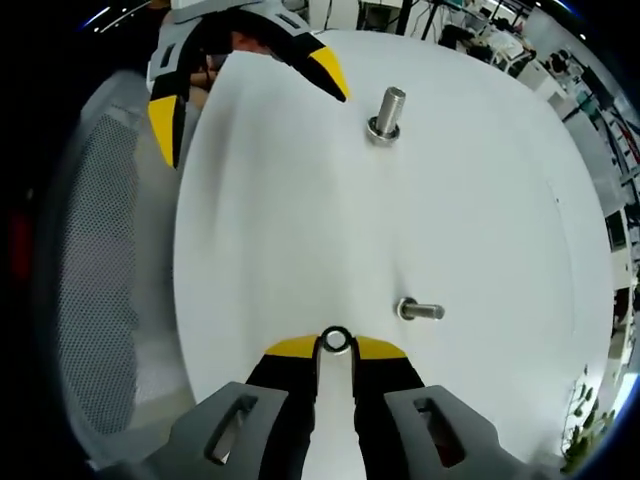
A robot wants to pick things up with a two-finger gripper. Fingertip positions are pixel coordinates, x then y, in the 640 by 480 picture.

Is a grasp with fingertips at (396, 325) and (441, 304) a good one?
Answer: Yes

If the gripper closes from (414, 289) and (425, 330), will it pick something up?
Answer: Yes

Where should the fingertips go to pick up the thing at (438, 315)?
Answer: [[416, 274], [417, 346]]

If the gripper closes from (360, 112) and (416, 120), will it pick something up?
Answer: Yes

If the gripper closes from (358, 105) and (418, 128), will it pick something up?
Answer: Yes

